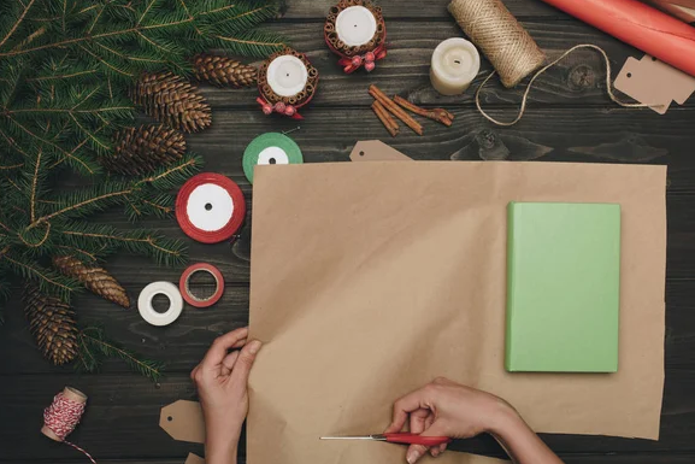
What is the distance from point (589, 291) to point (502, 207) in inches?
8.1

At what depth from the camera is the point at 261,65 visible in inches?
37.4

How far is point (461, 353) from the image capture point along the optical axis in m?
0.93

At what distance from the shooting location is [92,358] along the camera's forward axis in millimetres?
954

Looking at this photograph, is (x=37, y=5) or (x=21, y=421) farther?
(x=21, y=421)

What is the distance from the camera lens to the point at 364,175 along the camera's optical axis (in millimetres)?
936

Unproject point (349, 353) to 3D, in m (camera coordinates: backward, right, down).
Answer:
(-0.94, 0.00, 0.22)

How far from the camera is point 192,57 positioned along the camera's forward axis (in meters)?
0.97

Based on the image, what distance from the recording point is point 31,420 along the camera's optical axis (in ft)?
3.27

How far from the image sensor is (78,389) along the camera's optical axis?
0.99 meters

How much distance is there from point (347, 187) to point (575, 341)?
47cm

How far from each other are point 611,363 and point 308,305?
1.74 ft

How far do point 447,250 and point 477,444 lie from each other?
1.19 ft

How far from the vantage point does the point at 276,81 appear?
937 millimetres

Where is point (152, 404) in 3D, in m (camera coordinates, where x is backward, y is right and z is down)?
(-0.99, -0.37, 0.32)

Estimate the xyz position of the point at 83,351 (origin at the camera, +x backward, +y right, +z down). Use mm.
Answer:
(-951, -474, 214)

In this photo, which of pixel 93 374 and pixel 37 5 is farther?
pixel 93 374

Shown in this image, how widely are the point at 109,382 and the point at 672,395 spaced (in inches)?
41.3

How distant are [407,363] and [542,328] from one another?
0.24 m

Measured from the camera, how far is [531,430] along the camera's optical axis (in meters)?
0.88
